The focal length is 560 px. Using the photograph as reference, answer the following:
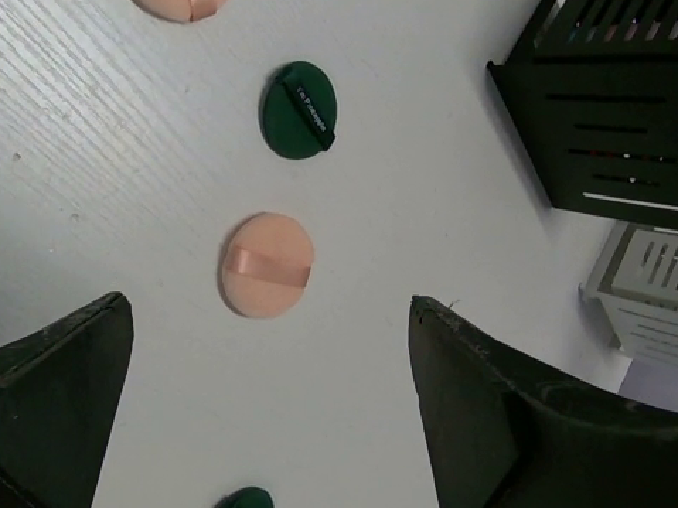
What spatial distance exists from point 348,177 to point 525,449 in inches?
10.93

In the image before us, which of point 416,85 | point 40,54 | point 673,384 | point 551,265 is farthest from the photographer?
point 673,384

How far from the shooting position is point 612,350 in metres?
0.77

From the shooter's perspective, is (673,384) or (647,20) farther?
(673,384)

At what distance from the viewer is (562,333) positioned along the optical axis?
0.64 m

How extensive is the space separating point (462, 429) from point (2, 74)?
204 mm

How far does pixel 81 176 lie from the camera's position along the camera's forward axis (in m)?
0.23

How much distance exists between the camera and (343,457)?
1.334ft

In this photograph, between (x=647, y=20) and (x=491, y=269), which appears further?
(x=491, y=269)

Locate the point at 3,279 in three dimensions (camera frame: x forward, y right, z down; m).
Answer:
(0.216, -0.138, 0.011)

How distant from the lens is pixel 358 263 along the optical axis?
0.37m

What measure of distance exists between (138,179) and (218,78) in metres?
0.06

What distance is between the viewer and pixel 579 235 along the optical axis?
2.003 feet

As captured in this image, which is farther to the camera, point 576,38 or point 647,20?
point 576,38

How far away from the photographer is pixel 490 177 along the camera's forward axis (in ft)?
1.51

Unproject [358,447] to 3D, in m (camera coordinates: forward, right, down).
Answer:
(0.417, 0.014, 0.144)

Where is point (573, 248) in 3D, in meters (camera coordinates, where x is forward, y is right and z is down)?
(0.609, 0.247, -0.006)

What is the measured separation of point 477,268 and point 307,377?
192 mm

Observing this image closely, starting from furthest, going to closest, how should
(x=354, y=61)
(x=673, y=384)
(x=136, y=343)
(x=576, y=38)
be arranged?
(x=673, y=384) > (x=576, y=38) > (x=354, y=61) > (x=136, y=343)

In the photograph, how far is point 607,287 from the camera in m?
0.64

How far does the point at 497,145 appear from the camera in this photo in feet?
1.50

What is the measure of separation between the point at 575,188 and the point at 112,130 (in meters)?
0.41

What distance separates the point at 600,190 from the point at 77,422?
47.4 centimetres
